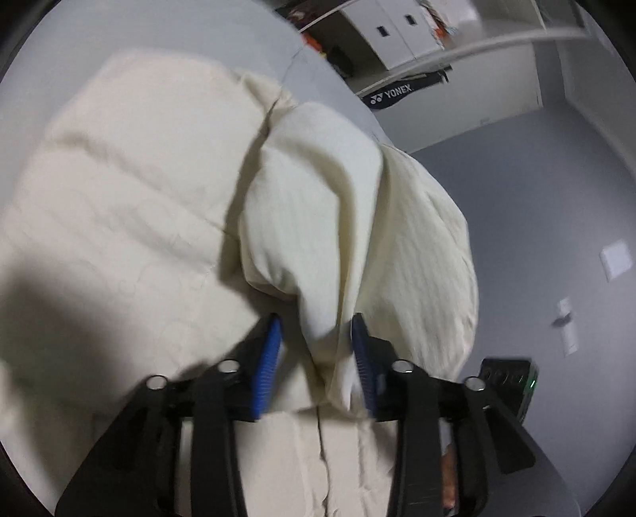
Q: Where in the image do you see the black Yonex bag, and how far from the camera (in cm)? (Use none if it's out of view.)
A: (392, 95), 151.0 centimetres
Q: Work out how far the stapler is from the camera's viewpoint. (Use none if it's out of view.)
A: none
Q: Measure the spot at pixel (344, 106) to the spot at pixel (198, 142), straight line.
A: 59.0 centimetres
